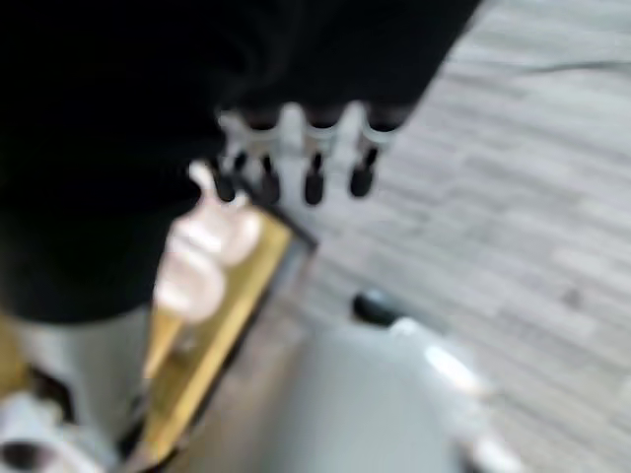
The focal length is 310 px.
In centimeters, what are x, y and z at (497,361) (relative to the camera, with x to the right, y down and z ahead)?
(36.0, 20.3, 57.5)

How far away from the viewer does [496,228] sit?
0.633 m

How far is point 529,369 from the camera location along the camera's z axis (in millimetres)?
558

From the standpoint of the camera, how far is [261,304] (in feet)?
2.419

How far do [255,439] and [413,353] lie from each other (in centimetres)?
8.9

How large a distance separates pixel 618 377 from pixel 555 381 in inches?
3.84

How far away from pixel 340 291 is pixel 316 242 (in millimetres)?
123

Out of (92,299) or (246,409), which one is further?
(246,409)

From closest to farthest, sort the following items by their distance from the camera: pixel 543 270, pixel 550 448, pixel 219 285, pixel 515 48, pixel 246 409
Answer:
pixel 246 409, pixel 219 285, pixel 550 448, pixel 543 270, pixel 515 48

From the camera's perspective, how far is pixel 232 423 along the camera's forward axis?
12.8cm

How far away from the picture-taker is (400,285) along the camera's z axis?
0.657 metres

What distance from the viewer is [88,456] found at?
0.410 ft

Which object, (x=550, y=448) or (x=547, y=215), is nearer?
(x=550, y=448)

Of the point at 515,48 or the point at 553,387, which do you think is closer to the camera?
the point at 553,387

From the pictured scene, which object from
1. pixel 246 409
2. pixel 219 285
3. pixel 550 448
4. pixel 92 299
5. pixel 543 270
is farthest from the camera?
pixel 543 270

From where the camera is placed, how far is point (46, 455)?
0.153 meters

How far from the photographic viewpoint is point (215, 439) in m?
0.128

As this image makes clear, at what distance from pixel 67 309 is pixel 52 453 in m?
0.134

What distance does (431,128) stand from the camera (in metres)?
0.724

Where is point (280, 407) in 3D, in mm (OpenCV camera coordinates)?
(-8, 61, 121)

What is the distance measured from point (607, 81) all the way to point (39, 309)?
38.35 inches

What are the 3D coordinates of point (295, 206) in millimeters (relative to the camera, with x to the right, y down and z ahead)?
(-16, -112, 776)

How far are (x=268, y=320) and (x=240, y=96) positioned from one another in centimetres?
68.2
